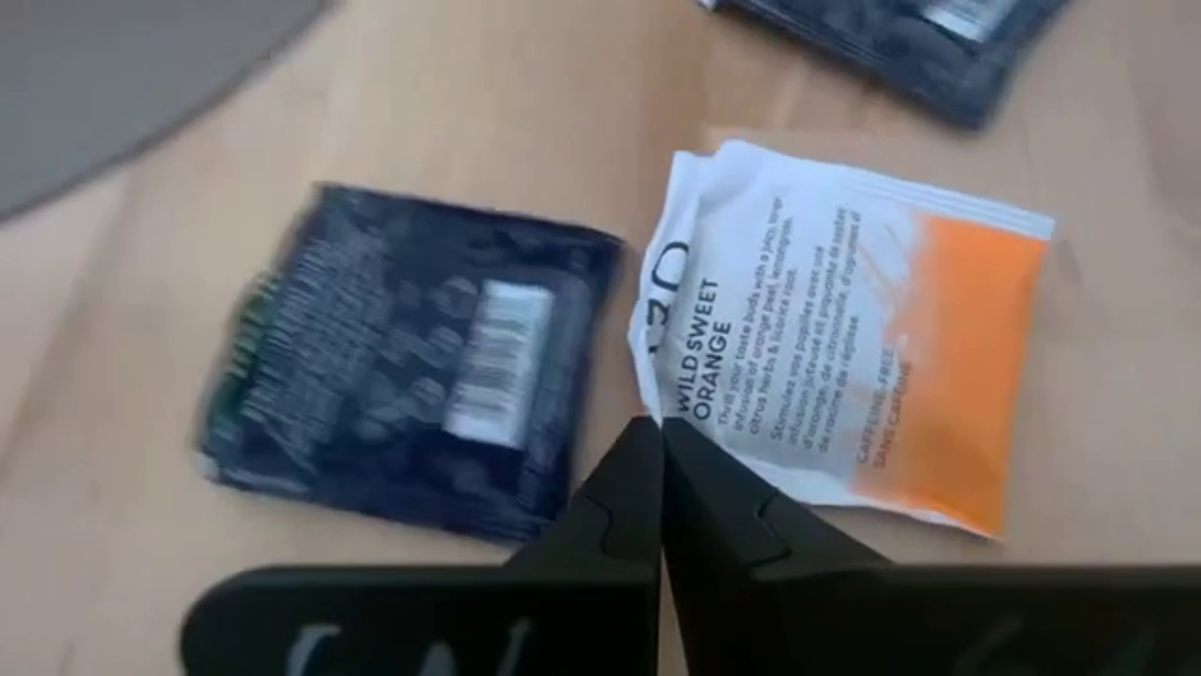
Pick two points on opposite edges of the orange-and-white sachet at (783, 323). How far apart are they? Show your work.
True span ≈ 6.9 cm
Endpoints: (643, 297), (1019, 369)
Span in the image = sqrt((1019 - 643)^2 + (369 - 297)^2) = 383 px
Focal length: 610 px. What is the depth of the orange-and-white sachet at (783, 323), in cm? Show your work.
Distance = focal length * true span / span in the image = 610 * 6.9 / 383 = 11.0 cm
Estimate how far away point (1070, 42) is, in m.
0.139
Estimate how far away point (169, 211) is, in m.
0.139
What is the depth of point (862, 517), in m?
0.107
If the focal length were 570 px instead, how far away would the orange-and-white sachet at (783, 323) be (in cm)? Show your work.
Distance = focal length * true span / span in the image = 570 * 6.9 / 383 = 10.3 cm
